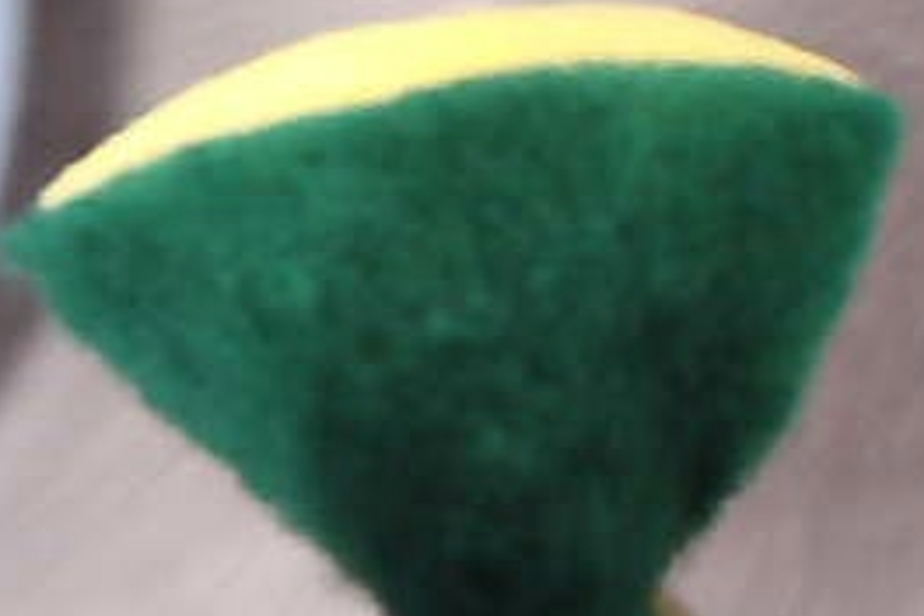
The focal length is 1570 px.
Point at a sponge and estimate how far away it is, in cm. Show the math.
Position in the image: (488, 281)
Edges: (285, 516), (781, 42)
Apparent size = √((781 − 285)² + (516 − 42)²) = 686 px
True size ≈ 4.2 cm
Distance from the camera = focal length × true size ÷ apparent size = 1570 × 4.2 ÷ 686 = 9.6 cm
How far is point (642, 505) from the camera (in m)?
0.096
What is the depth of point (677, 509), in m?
0.098
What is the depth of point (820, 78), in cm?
9.5
